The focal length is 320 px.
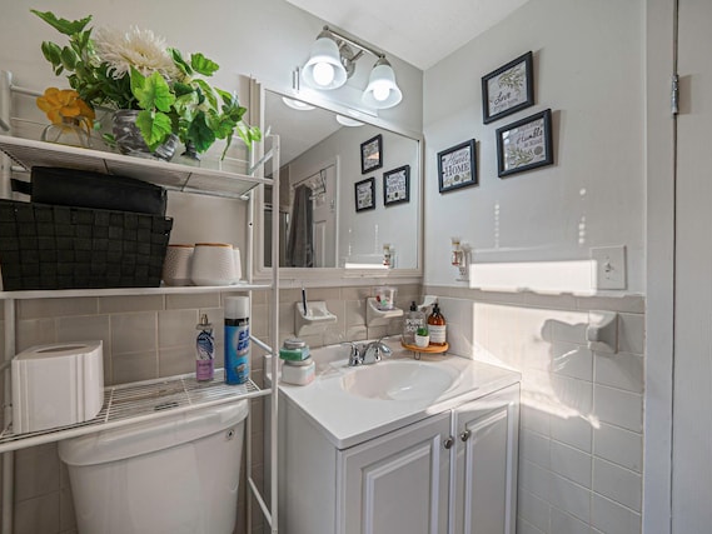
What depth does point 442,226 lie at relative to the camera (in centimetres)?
150

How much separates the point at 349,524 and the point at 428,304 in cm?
90

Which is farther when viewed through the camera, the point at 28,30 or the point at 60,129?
the point at 28,30

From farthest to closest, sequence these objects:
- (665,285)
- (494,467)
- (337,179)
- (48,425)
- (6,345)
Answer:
(337,179)
(494,467)
(665,285)
(6,345)
(48,425)

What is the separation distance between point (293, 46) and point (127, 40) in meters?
0.71

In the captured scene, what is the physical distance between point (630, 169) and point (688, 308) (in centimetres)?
41

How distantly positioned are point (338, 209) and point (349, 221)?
80 millimetres

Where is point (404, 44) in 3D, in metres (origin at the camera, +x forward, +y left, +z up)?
(1.42, -0.21, 0.98)

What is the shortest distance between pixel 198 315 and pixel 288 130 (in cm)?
74

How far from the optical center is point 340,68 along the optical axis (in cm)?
119

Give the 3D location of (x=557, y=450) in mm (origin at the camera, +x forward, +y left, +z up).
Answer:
(1113, -673, -617)

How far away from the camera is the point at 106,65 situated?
648 mm

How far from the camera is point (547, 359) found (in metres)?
1.14

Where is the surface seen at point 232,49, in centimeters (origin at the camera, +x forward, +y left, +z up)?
(106, 42, 73)

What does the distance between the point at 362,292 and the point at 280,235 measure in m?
0.45

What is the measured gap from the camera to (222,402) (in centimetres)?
75

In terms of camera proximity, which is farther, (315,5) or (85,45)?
(315,5)

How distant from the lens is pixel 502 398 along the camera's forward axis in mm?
1134

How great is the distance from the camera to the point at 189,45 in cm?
98

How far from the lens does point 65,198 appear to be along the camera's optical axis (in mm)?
598

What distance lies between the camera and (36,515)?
779 millimetres

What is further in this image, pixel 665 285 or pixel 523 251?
pixel 523 251

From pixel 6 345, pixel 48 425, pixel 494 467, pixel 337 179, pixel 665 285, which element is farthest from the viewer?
pixel 337 179
